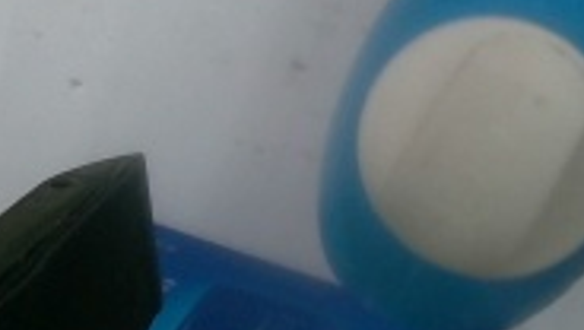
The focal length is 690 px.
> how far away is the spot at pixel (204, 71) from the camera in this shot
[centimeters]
36 cm.
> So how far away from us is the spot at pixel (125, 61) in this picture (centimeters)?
37 cm.
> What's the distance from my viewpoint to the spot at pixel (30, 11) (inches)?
15 in.
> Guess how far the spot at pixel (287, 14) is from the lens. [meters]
0.34 m.
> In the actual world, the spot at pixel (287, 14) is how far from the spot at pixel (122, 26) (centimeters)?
9 cm.
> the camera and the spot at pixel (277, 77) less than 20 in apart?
Yes.
